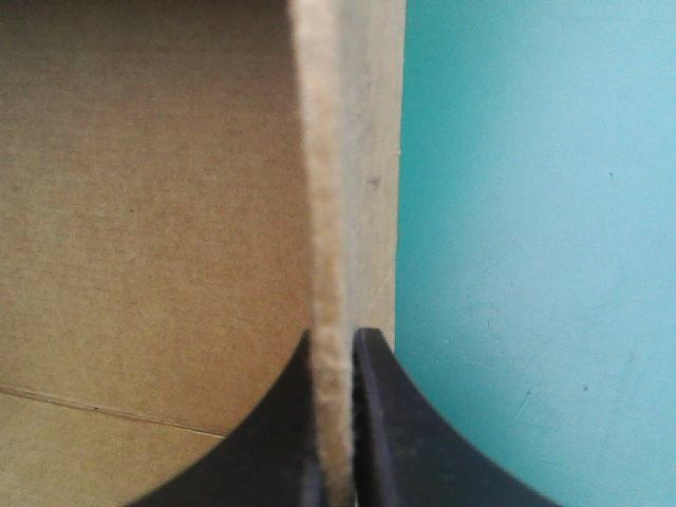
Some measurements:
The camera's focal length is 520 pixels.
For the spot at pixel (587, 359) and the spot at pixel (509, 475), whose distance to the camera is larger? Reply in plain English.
The spot at pixel (587, 359).

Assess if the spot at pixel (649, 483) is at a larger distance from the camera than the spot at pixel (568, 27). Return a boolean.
false

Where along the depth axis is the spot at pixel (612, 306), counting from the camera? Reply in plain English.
The spot at pixel (612, 306) sits about 15.0 inches away.

